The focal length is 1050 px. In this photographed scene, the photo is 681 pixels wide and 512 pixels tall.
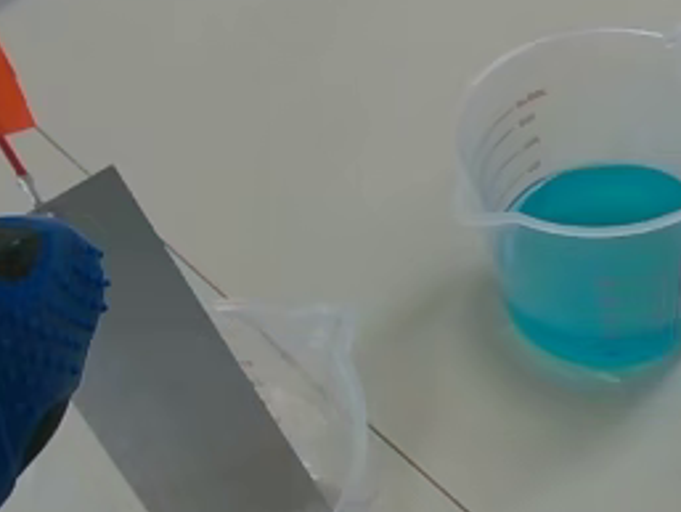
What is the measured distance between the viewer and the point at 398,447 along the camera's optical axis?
35.2cm

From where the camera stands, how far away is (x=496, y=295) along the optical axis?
1.254 feet

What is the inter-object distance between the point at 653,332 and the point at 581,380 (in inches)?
1.25

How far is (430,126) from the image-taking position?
1.469 feet

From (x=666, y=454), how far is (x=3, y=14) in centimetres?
42.7

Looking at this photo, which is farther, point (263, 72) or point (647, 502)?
point (263, 72)

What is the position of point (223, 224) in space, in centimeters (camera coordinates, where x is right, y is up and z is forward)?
(-4.8, 1.3, 43.8)

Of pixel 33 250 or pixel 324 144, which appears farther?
pixel 324 144

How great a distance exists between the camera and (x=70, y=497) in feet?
0.965

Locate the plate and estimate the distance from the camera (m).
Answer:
(184, 415), 0.294 m

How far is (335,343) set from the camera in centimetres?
27.8

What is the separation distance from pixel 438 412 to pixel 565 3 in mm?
221

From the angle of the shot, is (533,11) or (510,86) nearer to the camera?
(510,86)

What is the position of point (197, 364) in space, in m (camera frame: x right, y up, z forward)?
(-0.039, -0.030, 0.294)

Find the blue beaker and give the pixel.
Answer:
(618, 242)

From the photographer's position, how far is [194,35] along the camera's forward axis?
0.526m

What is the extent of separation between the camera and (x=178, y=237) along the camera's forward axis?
0.439 m

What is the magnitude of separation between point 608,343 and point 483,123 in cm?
8.3

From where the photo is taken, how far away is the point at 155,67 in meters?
0.517
